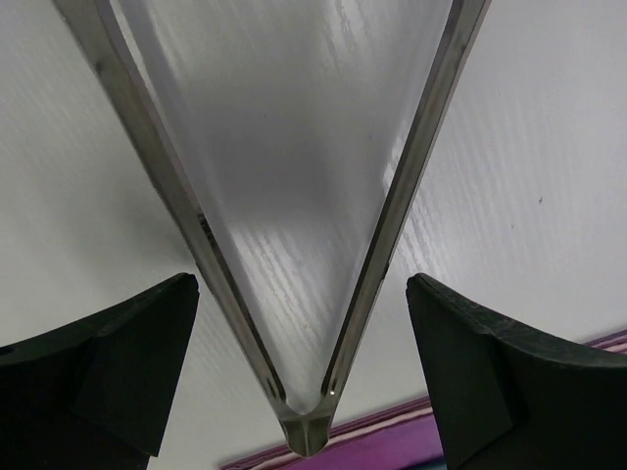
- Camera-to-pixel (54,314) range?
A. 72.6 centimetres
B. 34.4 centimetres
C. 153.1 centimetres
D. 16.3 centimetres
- D
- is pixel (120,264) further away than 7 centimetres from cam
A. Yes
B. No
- A
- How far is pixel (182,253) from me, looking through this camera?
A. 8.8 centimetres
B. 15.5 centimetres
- B
